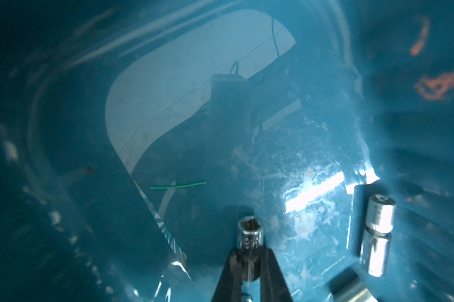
so is the storage box seen at (303, 142) within 27 mm of the fingertips in a straight line or what? True or false?
False.
Answer up or down. In the frame, which way is the socket seen at (250, 235) from the storage box seen at (303, 142)?
Down.
